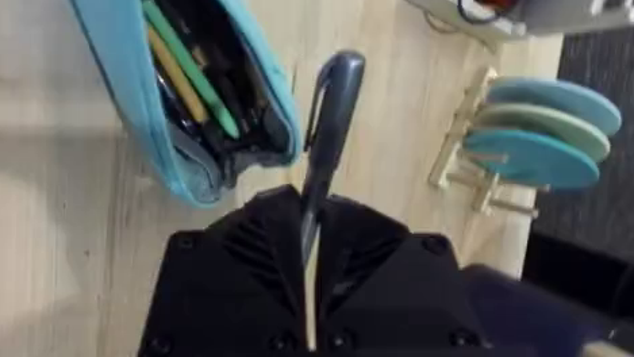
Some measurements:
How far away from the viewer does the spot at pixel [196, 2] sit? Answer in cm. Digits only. 33.0
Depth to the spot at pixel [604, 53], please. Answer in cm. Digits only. 195.6
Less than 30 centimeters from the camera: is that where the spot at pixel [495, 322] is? No
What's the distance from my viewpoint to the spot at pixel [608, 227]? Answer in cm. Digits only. 215.8
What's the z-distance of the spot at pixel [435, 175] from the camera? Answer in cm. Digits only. 48.6
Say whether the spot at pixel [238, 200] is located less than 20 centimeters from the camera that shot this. No
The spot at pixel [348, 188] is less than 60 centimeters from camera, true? Yes
